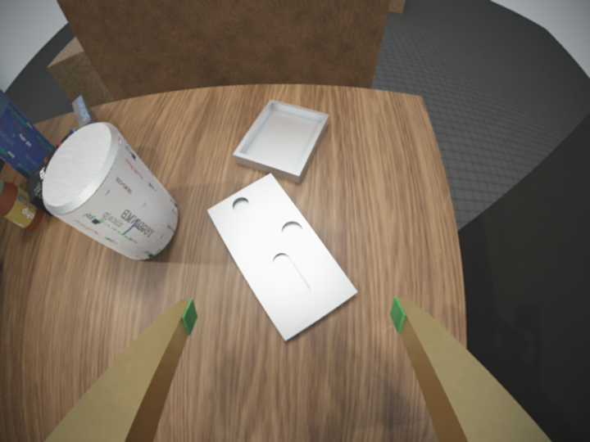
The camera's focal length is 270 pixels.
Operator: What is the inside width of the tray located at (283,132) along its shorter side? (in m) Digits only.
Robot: 0.059
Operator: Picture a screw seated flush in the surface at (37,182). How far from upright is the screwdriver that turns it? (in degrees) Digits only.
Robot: 0
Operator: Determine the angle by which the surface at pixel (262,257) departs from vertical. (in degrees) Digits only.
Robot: 90
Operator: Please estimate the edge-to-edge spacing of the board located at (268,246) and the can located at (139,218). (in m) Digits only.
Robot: 0.031
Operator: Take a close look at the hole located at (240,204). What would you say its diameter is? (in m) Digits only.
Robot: 0.015
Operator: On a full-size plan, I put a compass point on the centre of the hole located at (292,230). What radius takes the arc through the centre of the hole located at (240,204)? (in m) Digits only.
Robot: 0.050
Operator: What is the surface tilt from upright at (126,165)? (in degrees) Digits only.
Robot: 0
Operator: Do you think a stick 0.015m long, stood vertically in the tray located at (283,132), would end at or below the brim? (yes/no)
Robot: No.
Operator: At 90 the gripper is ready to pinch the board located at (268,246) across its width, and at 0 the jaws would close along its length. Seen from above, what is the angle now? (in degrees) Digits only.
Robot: 57
